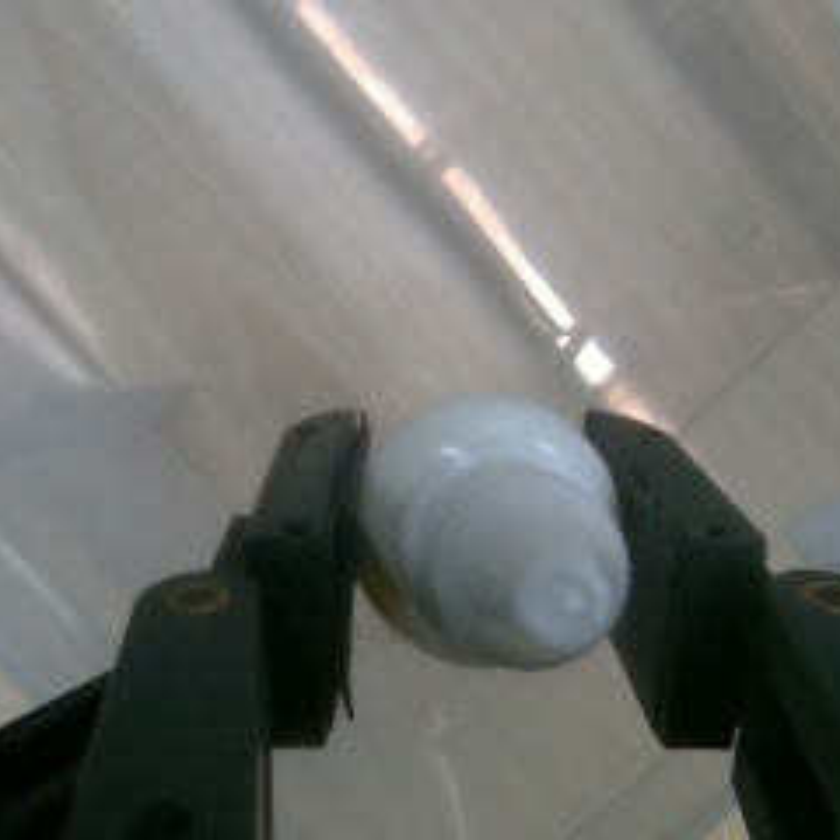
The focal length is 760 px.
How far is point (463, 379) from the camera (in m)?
0.20
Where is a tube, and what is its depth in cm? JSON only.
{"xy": [498, 526], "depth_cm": 7.5}
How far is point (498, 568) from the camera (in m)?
0.07
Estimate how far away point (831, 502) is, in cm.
20.1
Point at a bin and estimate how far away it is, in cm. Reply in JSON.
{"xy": [92, 264], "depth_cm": 18.9}
